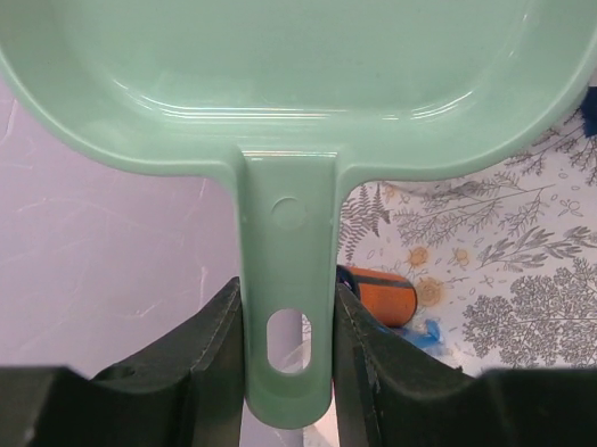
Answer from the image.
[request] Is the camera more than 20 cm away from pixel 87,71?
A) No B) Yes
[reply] A
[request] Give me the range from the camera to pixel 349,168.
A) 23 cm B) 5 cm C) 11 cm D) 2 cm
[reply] C
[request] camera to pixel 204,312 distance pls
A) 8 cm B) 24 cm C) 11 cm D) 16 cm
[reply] C
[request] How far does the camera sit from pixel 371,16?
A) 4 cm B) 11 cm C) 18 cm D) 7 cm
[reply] B
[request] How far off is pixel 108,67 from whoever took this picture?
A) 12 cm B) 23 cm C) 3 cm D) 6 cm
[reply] A
